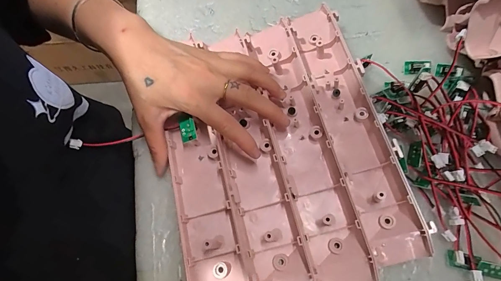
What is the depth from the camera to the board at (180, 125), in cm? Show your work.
Opposite edges: (67, 146), (194, 125)
Physical span across the line of sight ~ 12.1 cm
Apparent span = sqrt((194 - 67)**2 + (146 - 125)**2) = 129 px
Focal length ~ 290 px
Distance = focal length * physical span / apparent span = 290 * 12.1 / 129 = 27.2 cm
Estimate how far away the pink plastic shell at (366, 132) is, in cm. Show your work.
Opposite edges: (307, 13), (406, 262)
Physical span across the line of sight ~ 26.7 cm
Apparent span = sqrt((406 - 307)**2 + (262 - 13)**2) = 268 px
Distance = focal length * physical span / apparent span = 290 * 26.7 / 268 = 28.9 cm
